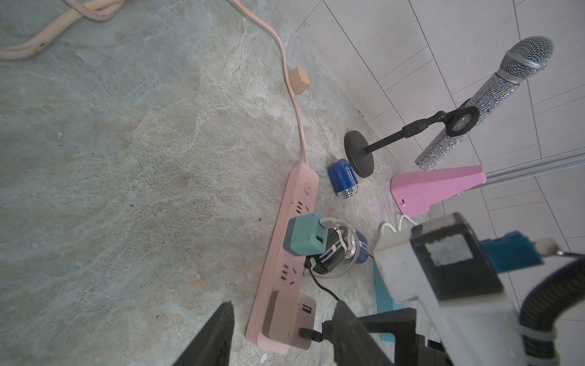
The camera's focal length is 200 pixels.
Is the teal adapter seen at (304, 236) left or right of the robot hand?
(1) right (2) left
(1) right
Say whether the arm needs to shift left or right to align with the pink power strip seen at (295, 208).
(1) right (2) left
(1) right
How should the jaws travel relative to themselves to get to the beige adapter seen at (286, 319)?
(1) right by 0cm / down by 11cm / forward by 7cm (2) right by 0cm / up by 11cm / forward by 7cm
(1) right by 0cm / down by 11cm / forward by 7cm
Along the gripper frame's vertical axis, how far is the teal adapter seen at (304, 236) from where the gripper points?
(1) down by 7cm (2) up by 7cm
(1) down by 7cm
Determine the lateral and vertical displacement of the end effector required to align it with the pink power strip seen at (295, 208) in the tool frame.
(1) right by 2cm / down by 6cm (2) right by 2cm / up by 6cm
(1) right by 2cm / down by 6cm
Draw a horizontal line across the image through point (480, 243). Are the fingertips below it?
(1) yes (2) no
(1) yes
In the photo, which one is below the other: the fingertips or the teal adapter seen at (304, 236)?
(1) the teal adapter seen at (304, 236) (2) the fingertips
(2) the fingertips
